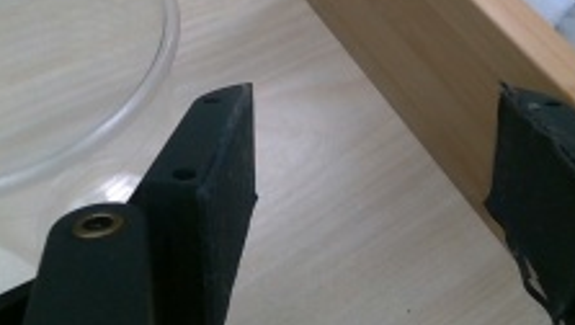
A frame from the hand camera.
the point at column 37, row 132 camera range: 215 mm
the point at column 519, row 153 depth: 92 mm
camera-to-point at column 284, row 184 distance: 201 mm
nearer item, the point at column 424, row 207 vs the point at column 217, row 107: the point at column 217, row 107
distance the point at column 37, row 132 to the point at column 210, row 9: 85 mm
